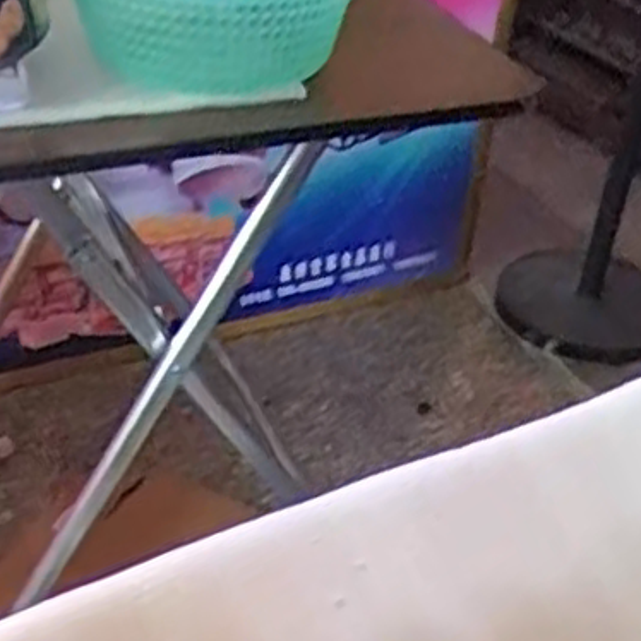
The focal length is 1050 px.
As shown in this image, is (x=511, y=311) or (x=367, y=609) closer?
(x=367, y=609)

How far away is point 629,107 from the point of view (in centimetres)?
219.5

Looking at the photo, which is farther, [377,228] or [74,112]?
[377,228]

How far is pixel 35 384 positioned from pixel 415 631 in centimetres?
122.2

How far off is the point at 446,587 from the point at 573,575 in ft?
0.14

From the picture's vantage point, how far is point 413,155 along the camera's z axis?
163.2 cm

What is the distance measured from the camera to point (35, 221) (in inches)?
49.18

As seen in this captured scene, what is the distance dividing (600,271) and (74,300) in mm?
904

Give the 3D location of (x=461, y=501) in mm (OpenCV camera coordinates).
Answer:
(50, 64, 373)

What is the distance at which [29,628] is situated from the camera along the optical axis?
34.0 cm

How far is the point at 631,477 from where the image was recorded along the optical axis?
1.246ft

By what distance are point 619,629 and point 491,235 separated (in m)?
1.49

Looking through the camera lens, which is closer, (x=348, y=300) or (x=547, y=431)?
(x=547, y=431)

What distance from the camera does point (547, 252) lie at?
1.85 m

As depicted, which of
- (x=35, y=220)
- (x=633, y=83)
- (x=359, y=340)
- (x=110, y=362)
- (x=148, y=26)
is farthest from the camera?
(x=633, y=83)

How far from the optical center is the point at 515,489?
37.6cm

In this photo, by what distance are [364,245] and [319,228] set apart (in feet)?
0.32

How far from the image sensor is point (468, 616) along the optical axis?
35.7 cm

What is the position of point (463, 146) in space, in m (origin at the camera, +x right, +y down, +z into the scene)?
(0.226, -0.274, 1.678)

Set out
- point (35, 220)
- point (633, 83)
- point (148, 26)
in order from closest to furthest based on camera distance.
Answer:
point (148, 26)
point (35, 220)
point (633, 83)

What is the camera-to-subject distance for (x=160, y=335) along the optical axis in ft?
3.22

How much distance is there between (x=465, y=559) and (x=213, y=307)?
587 mm

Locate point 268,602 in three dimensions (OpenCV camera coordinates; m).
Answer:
(-0.018, 0.095, 0.351)
